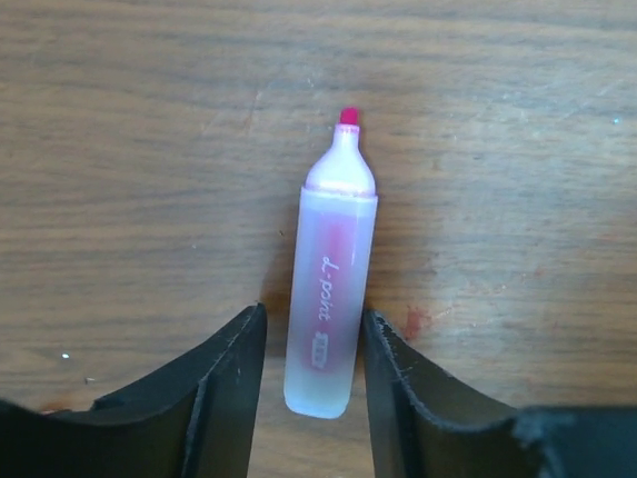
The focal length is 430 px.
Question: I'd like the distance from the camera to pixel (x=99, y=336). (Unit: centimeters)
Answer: Approximately 17 centimeters.

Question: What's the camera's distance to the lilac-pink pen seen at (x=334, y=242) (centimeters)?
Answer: Depth: 13 centimeters.

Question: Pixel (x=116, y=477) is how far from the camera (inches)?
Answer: Roughly 2 inches.

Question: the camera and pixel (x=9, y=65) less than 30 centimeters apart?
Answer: yes

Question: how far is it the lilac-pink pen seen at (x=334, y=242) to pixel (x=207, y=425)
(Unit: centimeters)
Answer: Roughly 7 centimeters.

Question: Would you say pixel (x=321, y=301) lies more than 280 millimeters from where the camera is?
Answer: no

